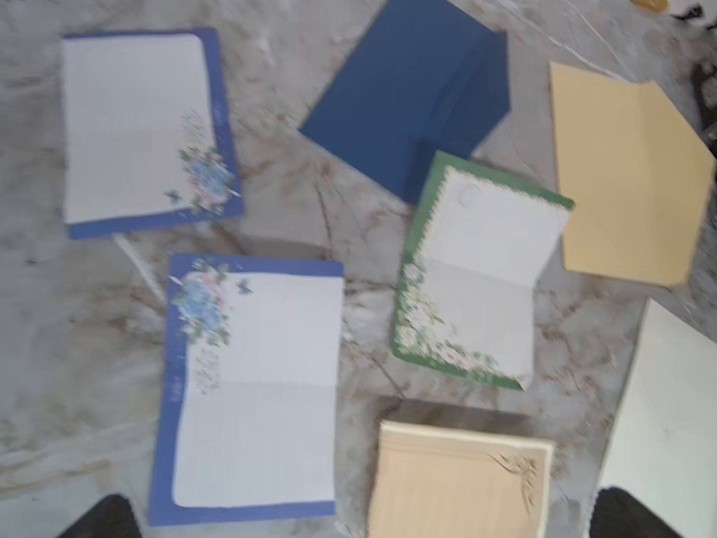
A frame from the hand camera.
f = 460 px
Input: Approaching the cream paper envelope located at (457,515) to sweep it apart from the yellow envelope located at (636,164): come at it from the right or left, in camera terms?
Output: Right.
Input: Would pushing the cream paper envelope located at (457,515) to the right, as seen from the camera, move it toward the yellow envelope located at (636,164)?
Output: Yes.
